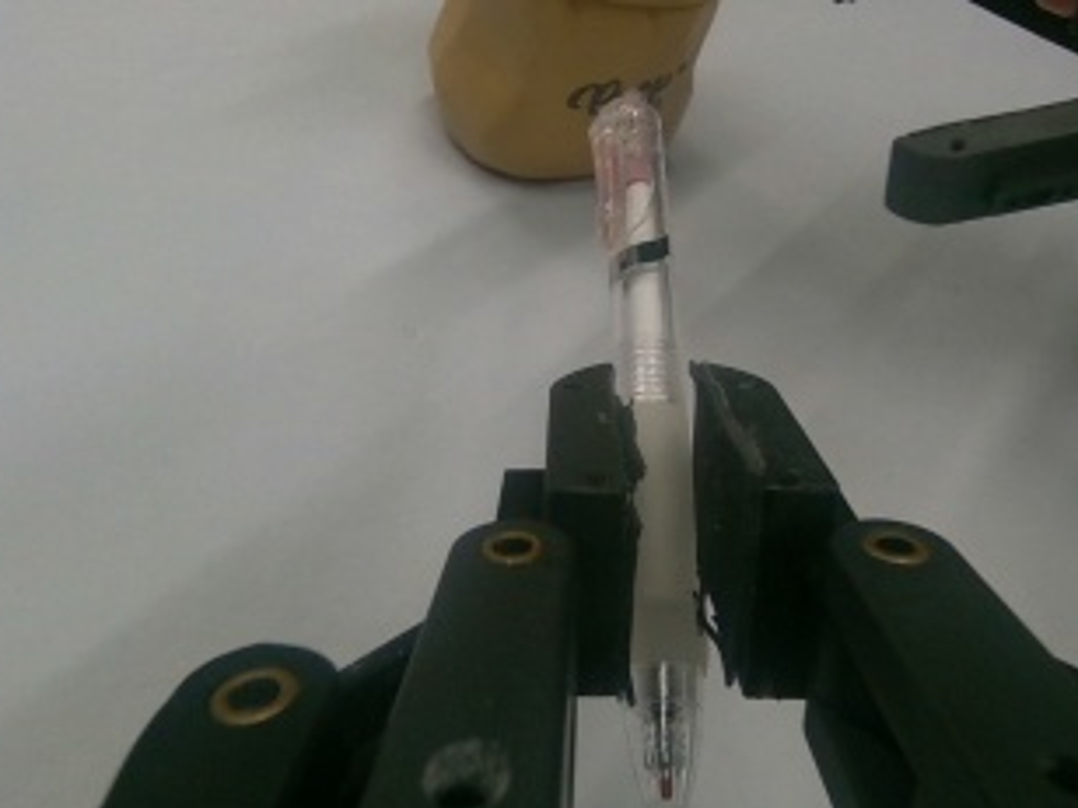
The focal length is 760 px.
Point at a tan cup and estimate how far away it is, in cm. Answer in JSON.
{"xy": [533, 61], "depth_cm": 20.9}
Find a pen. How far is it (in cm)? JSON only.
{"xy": [666, 645], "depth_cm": 8.6}
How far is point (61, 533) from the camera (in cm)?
14.7
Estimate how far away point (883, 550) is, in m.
0.074
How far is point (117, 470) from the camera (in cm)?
15.7
